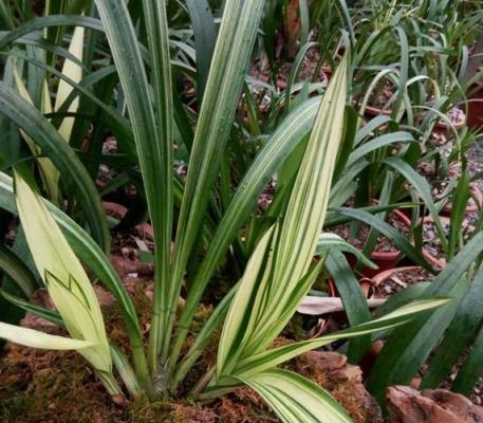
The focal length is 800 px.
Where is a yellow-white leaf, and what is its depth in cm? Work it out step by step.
Pixel: (63, 275)
Opposite edges: (15, 171), (108, 370)
Apparent span = √((108 − 15)² + (370 − 171)²) = 220 px
True span ≈ 17.4 cm
Distance from the camera = focal length × true span / apparent span = 800 × 17.4 / 220 = 63.3 cm
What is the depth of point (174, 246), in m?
0.73
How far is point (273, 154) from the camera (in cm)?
78.4
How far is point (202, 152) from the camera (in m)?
0.72
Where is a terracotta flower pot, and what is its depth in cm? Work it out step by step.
Pixel: (379, 255)
Opposite edges: (363, 276), (410, 220)
Apparent span = √((410 − 363)² + (276 − 220)²) = 73 px
True span ≈ 11.0 cm
Distance from the camera = focal length × true span / apparent span = 800 × 11.0 / 73 = 120.5 cm
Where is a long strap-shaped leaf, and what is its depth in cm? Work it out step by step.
Pixel: (304, 212)
Opposite edges: (262, 349), (347, 59)
Apparent span = √((347 − 262)² + (349 − 59)²) = 302 px
True span ≈ 26.0 cm
Distance from the camera = focal length × true span / apparent span = 800 × 26.0 / 302 = 68.9 cm
